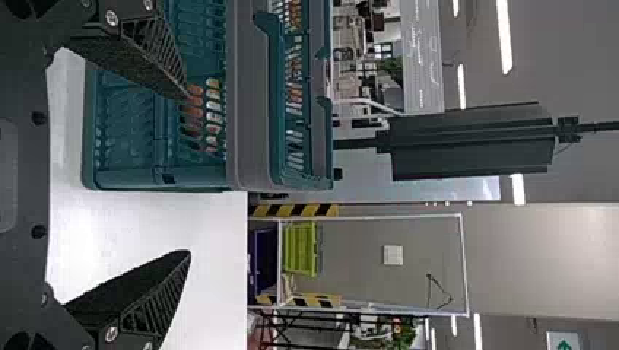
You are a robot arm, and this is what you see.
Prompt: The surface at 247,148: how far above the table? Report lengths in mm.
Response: 216 mm

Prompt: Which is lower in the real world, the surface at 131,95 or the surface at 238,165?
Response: the surface at 131,95

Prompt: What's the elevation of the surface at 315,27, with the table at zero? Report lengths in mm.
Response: 218 mm

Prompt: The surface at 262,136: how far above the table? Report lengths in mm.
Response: 231 mm

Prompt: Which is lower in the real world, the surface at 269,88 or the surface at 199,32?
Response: the surface at 199,32

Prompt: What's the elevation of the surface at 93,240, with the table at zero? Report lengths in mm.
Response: 0 mm

